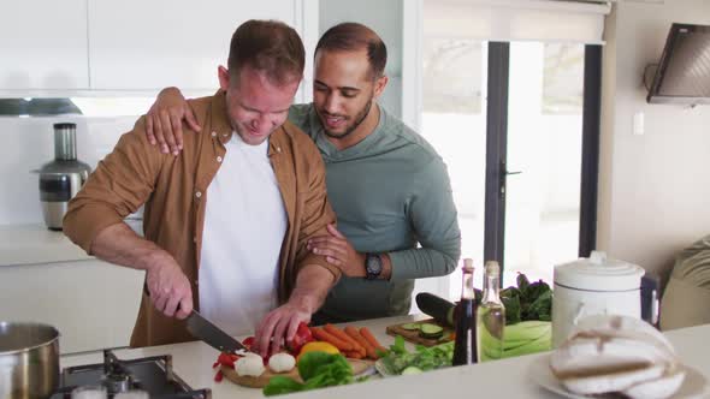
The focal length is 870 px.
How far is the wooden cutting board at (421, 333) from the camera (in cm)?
201.2
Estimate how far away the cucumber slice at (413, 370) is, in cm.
157.2
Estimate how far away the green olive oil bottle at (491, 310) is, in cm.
167.1
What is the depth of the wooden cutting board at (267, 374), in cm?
168.5
